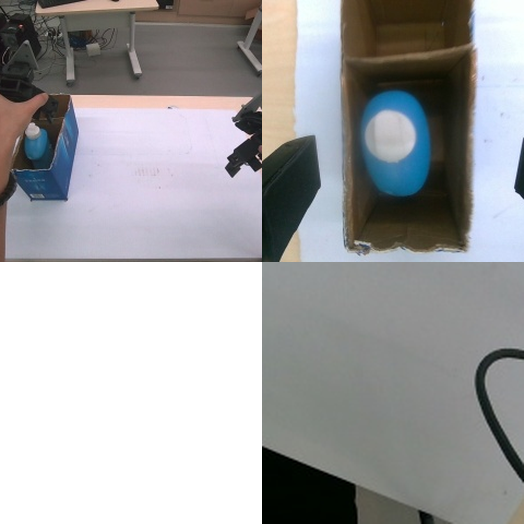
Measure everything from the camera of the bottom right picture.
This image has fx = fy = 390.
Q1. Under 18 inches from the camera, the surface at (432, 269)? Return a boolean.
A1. true

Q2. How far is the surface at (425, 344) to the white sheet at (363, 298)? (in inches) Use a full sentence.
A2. From the surface at (425, 344) to the white sheet at (363, 298) it is 2.3 inches.

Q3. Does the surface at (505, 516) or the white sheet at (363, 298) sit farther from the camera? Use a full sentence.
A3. In terms of distance to the camera, between the surface at (505, 516) and the white sheet at (363, 298) the larger belongs to the surface at (505, 516).

